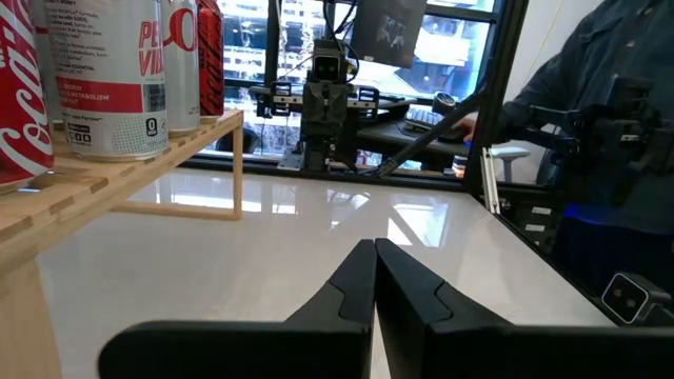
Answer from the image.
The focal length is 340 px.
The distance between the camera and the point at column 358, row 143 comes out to 41.9 inches.
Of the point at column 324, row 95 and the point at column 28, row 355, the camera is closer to the point at column 28, row 355.
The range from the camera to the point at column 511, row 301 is 16.0 inches.
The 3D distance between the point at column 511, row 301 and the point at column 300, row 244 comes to 10.9 inches.
